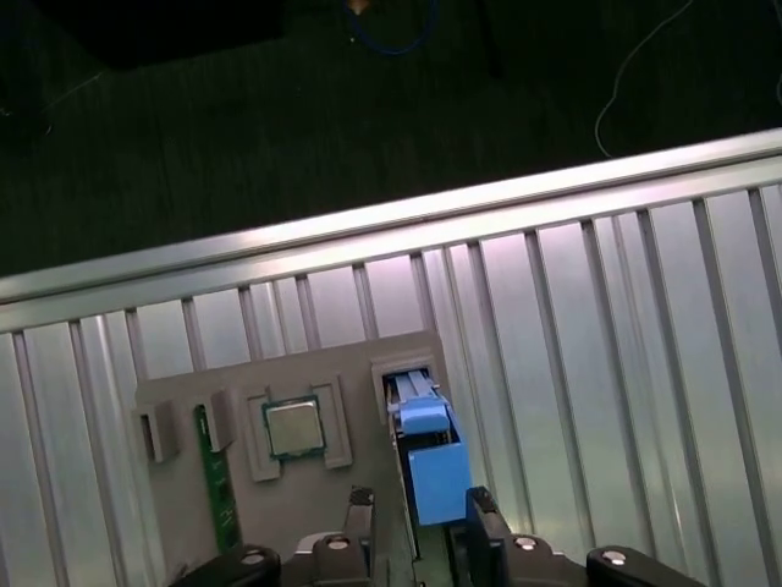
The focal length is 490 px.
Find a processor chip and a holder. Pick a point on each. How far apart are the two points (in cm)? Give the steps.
Processor chip: pixel (295, 428), depth ≈ 30.6 cm
Holder: pixel (356, 368), depth ≈ 31.9 cm
Offset across the image ≈ 5.2 cm
Depth offset = 31.9 - 30.6 = 1.3 cm
Total distance = sqrt(offset across the image^2 + depth offset^2) = sqrt(5.2^2 + 1.3^2) = 5.4 cm
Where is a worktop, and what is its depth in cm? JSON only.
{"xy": [587, 368], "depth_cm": 32.8}
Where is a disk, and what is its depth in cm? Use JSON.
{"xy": [440, 484], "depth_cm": 16.9}
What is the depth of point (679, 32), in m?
1.152
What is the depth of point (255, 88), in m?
1.131
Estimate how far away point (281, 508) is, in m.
0.317
